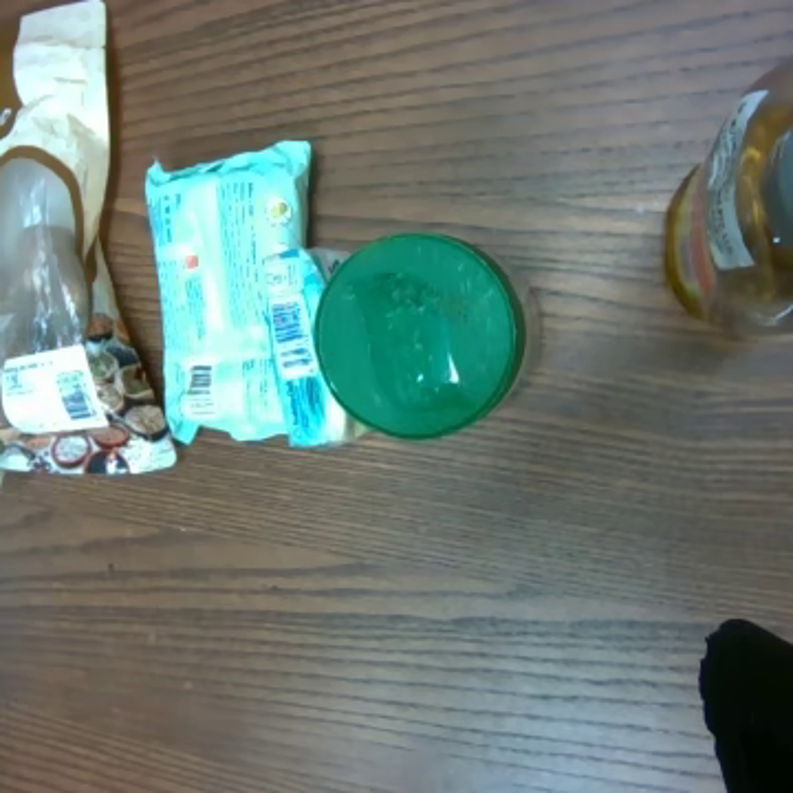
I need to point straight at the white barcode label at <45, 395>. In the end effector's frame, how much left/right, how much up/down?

To center the white barcode label at <45, 395> on the tool axis, the gripper moves 149mm left and 67mm down.

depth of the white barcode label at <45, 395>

From where the picture was taken, the white barcode label at <45, 395> is about 330mm away.

